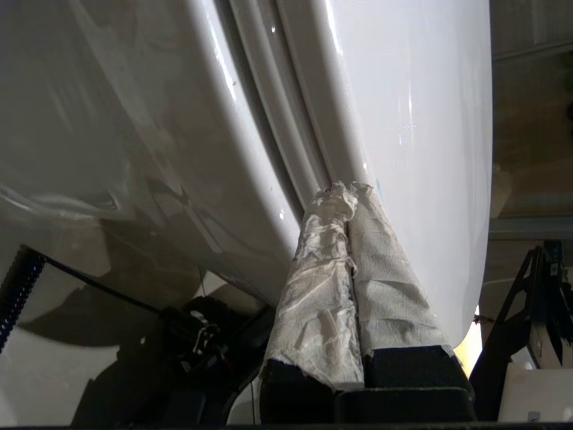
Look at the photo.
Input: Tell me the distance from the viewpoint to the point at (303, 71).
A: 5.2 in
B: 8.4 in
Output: A
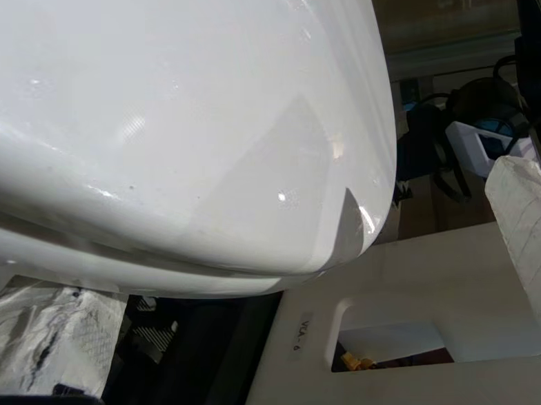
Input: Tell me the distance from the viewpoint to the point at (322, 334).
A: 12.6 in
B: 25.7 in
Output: A
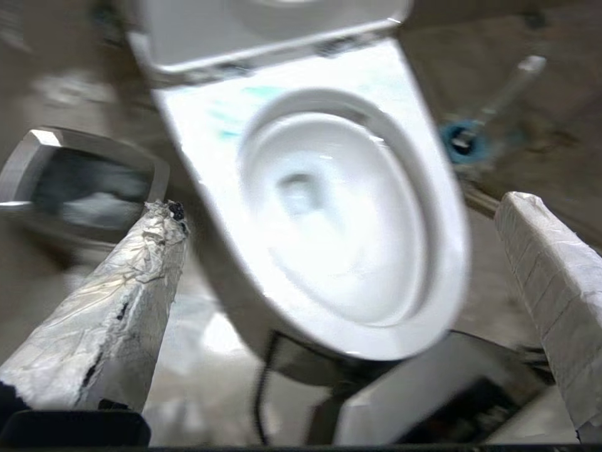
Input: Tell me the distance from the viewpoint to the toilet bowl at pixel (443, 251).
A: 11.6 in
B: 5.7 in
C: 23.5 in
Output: C
